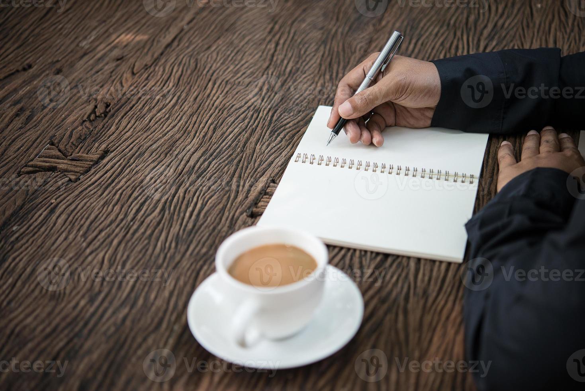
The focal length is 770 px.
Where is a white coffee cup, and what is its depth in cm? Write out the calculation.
Pixel: (270, 301)
Edges: (259, 339), (282, 228)
Apparent span = √((282 − 259)² + (339 − 228)²) = 113 px
Physical span ≈ 8.0 cm
Distance from the camera = focal length × physical span / apparent span = 770 × 8.0 / 113 = 54.5 cm
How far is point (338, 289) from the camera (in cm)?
59.5
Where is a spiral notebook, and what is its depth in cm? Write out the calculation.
Pixel: (382, 190)
Edges: (275, 190), (476, 190)
Apparent span = 476 − 275 = 201 px
Physical span ≈ 18.3 cm
Distance from the camera = focal length × physical span / apparent span = 770 × 18.3 / 201 = 70.1 cm
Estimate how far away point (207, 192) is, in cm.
71.2
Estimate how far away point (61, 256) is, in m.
0.652
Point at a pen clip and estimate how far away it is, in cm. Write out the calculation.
Pixel: (391, 54)
Edges: (381, 71), (402, 36)
Apparent span = √((402 − 381)² + (71 − 36)²) = 41 px
Physical span ≈ 4.3 cm
Distance from the camera = focal length × physical span / apparent span = 770 × 4.3 / 41 = 80.8 cm
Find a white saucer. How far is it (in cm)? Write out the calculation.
Pixel: (283, 351)
Edges: (192, 332), (360, 321)
Apparent span = √((360 − 192)² + (332 − 321)²) = 168 px
Physical span ≈ 12.4 cm
Distance from the camera = focal length × physical span / apparent span = 770 × 12.4 / 168 = 56.8 cm
